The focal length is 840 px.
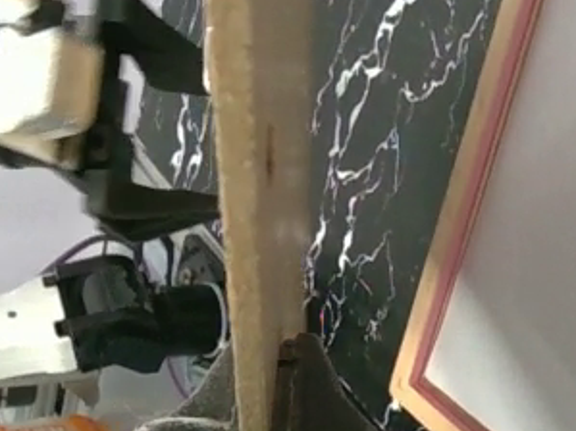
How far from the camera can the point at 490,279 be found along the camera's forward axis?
465mm

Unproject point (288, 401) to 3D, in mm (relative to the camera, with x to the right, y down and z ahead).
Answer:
(0, 23, 105)

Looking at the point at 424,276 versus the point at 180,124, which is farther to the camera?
the point at 180,124

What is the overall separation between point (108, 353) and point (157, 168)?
0.285m

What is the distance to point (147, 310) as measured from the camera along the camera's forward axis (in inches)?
25.67

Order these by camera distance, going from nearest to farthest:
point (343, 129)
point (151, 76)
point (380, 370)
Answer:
point (151, 76)
point (380, 370)
point (343, 129)

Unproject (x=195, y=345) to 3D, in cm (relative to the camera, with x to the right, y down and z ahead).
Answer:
(-7.7, 10.9, 70.0)

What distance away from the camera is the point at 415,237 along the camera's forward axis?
20.50 inches

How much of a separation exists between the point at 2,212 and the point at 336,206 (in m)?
0.484

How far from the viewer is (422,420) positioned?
494 millimetres

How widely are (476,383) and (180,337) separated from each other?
11.52 inches

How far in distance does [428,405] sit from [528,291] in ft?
0.319

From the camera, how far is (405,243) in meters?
0.530

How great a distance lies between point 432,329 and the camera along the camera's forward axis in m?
0.498

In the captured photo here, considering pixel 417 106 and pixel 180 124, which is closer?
pixel 417 106

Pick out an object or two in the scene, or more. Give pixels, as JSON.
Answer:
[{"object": "board", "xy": [251, 68]}]

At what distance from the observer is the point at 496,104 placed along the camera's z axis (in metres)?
0.461

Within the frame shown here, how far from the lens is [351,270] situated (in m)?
0.579
